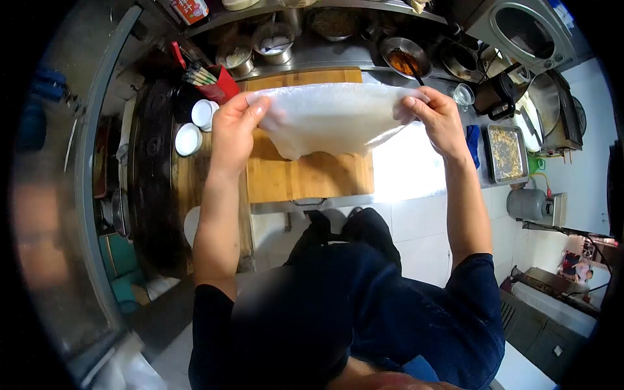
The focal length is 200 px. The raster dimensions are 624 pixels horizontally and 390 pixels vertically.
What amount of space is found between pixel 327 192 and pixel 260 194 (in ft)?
0.761

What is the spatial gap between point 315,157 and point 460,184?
1.550ft

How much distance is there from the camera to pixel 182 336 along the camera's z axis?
0.951 ft

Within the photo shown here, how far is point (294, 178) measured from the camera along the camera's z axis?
67.1 cm

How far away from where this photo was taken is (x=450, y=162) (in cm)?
28.7

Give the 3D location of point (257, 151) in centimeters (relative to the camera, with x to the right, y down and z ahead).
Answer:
(-20.6, -13.4, 64.6)

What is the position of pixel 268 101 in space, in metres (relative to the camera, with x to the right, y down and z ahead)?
(-0.070, -0.124, 0.252)

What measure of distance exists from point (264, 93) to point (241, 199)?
0.487 meters

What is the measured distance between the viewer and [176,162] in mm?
649

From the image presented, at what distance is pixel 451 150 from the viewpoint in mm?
258

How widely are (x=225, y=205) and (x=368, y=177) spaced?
0.500 meters

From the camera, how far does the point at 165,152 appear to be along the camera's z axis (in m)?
0.606

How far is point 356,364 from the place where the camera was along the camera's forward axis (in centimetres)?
15.2

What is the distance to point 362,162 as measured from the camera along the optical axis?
66.6cm

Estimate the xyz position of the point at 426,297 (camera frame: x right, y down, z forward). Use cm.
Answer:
(16.8, 16.6, 24.4)

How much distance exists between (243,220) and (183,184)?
0.299m

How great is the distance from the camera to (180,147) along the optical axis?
23.37 inches
